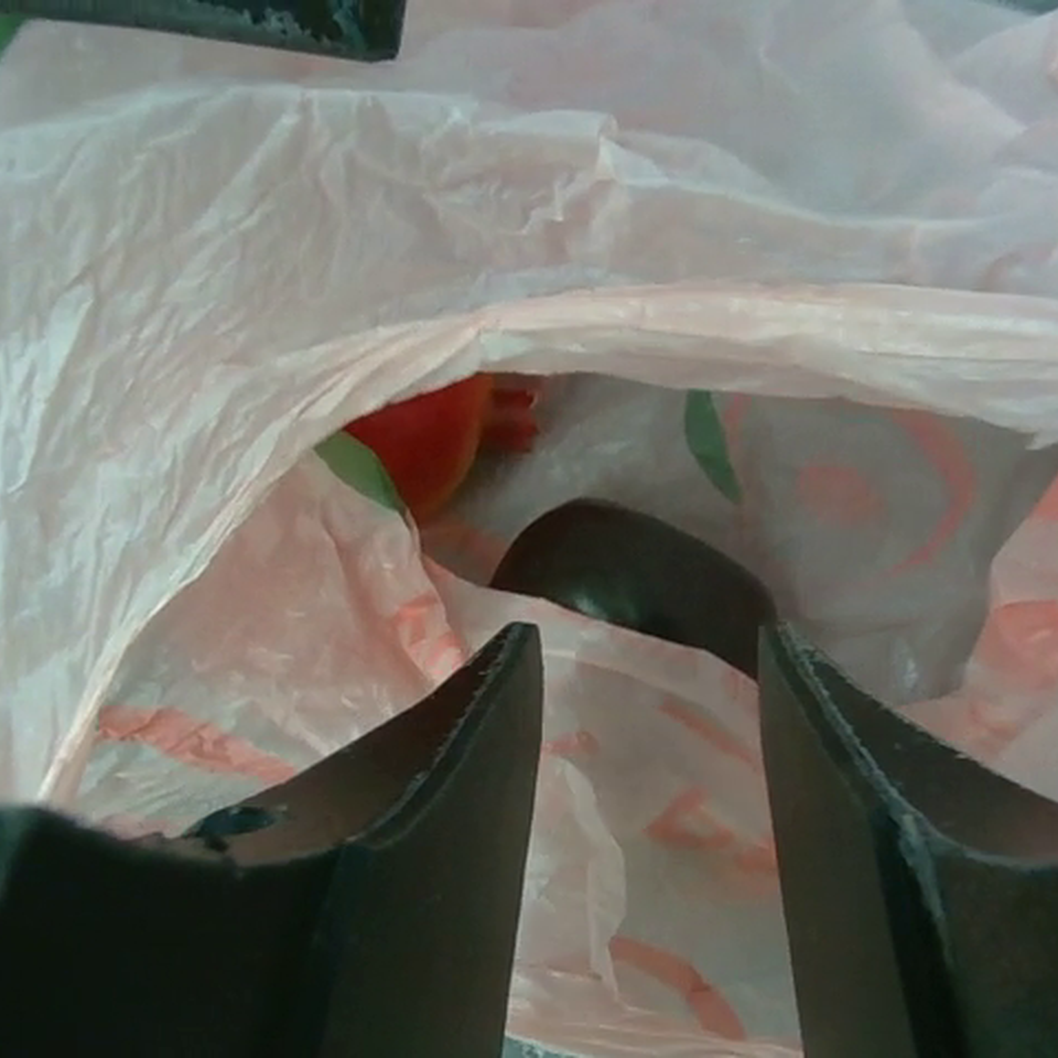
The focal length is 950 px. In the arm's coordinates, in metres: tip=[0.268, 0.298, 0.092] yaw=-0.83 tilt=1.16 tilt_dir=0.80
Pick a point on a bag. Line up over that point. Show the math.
Bag: at (887, 241)
Going straight down, the gripper lands at: (664, 655)
Error right in the image ≈ 0.038 m
Error up in the image ≈ 0.058 m
Image right, in the arm's axes = (cos(yaw), sin(yaw)) = (cos(-0.83), sin(-0.83)) = (0.675, -0.738)
Image up, in the arm's axes = (-sin(yaw), cos(yaw)) = (0.738, 0.675)
Move = error right × image right + error up × image up = 0.038 × (0.675, -0.738) + 0.058 × (0.738, 0.675) = (0.068, 0.011) m
Goal = tip + move = (0.268, 0.298) + (0.068, 0.011) = (0.336, 0.309) m
Distance to move = √(0.068² + 0.011²) = 0.069 m
Lined up before moving (within 0.02 m)? 0.069 ≥ 0.02, so no
